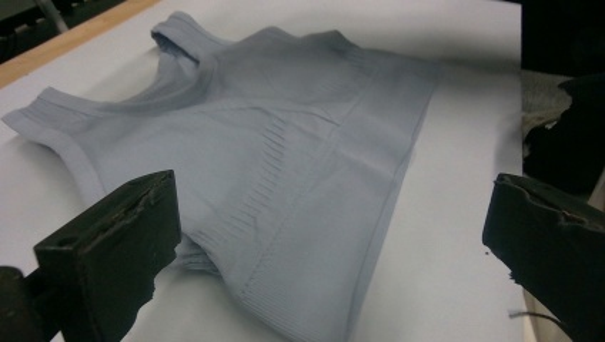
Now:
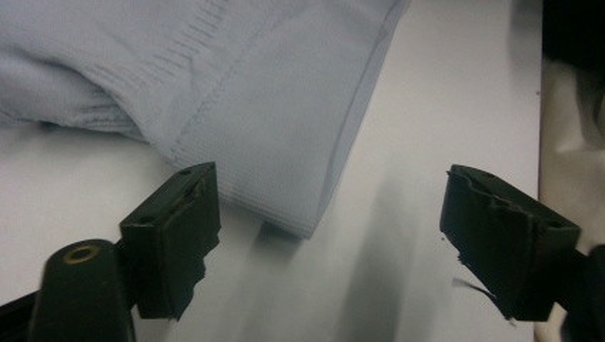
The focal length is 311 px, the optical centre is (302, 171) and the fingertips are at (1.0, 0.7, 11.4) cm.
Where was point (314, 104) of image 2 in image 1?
[341, 249]
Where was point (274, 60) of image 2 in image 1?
[312, 215]
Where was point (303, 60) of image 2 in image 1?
[332, 213]
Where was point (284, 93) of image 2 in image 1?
[319, 241]
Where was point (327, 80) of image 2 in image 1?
[350, 227]
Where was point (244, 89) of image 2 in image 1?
[291, 240]
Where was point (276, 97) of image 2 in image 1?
[313, 245]
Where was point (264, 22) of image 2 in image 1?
[305, 185]
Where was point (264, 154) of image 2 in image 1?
[305, 294]
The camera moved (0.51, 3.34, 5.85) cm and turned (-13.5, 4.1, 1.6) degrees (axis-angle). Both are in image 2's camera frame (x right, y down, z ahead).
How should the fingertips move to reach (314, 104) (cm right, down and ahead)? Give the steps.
Match in image 1: (341, 249)
Lens distortion: small
Without the rotation = (341, 249) rotated by (13.5, -4.1, -1.6) degrees = (319, 173)
Disparity in y = 173 − 104 = 69 px
Pixels from centre = 173 − 171 = 2 px
Depth = (focal length × move down − pixels from centre × move ahead) / disparity = (311 × 3.34 − 2 × 5.85) / 69 = (1038.74 − 11.7) / 69 = 1027.04 / 69 = 14.9 cm
Right of the camera = (x − centre x) × depth / focal length = (314 − 302) × 14.9 / 311 = 0.6 cm
Down from the camera = (y − centre y) × depth / focal length = (104 − 171) × 14.9 / 311 = -3.2 cm
From the fingertips = (right, down, depth) − fingertips = (0.6, -3.2, 14.9) − (1.0, 0.7, 11.4) = (-0.4, -3.9, 3.5) cm
Between the fingers? no
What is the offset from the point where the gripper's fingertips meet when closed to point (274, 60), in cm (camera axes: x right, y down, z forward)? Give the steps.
Match in image 1: (312, 215)
Lens distortion: small
Without the rotation = (312, 215) rotated by (13.5, -4.1, -1.6) degrees = (290, 141)
Disparity in y = 141 − 60 = 81 px
Pixels from centre = 141 − 171 = -30 px
Depth = (focal length × move down − pixels from centre × move ahead) / disparity = (311 × 3.34 − (-30) × 5.85) / 81 = (1038.74 − (-175.5)) / 81 = 1214.24 / 81 = 15.0 cm
Right of the camera = (x − centre x) × depth / focal length = (274 − 302) × 15.0 / 311 = -1.4 cm
Down from the camera = (y − centre y) × depth / focal length = (60 − 171) × 15.0 / 311 = -5.4 cm
From the fingertips = (right, down, depth) − fingertips = (-1.4, -5.4, 15.0) − (1.0, 0.7, 11.4) = (-2.4, -6.1, 3.6) cm
Between the fingers? no
